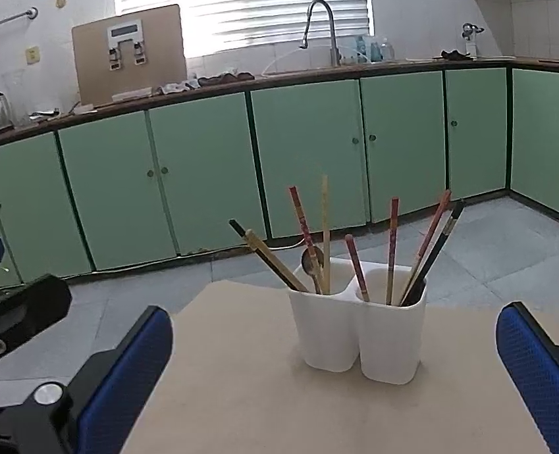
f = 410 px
Operator: how far apart the white two-compartment utensil holder @ (359, 336) and the point at (261, 19)
I need it in inches. Reply in plain English.
Robot: From the white two-compartment utensil holder @ (359, 336) to the point at (261, 19) it is 80.7 inches.
Operator: More than 7.4 inches between the camera and the white two-compartment utensil holder @ (359, 336)?
Robot: Yes.
Operator: camera to the point at (162, 244) distance pls
I need it in inches. Reply in plain English.
Robot: Relative to the camera, the point at (162, 244) sits at a depth of 72.2 inches.
Operator: Which lies at a shorter distance from the camera: the point at (358, 309) or the point at (261, 19)? Reply in plain English.
Robot: From the camera's viewpoint, the closer of the point at (358, 309) and the point at (261, 19) is the point at (358, 309).
